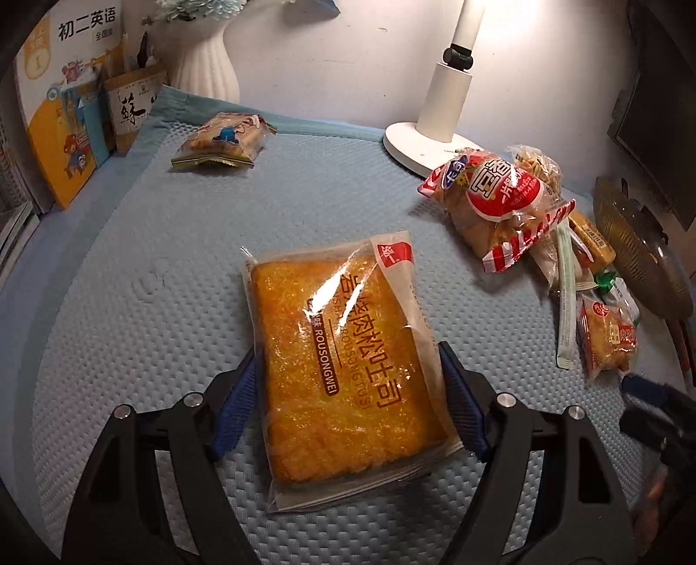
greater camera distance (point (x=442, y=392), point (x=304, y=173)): point (x=304, y=173)
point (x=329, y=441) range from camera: 83 millimeters
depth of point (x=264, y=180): 214 millimeters
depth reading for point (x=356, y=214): 201 millimeters
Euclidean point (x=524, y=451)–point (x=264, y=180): 242 millimeters
